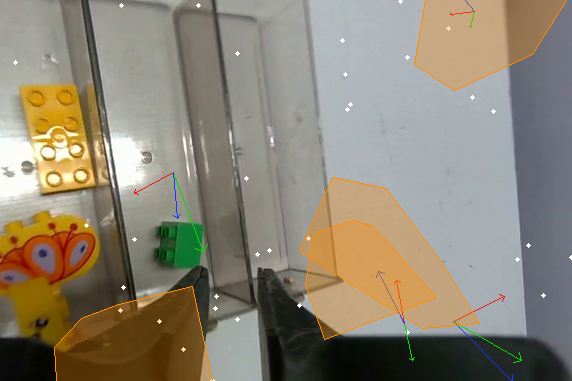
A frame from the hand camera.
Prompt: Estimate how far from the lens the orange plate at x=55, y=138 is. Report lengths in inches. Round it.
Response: 9 inches

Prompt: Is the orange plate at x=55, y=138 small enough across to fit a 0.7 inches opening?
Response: no

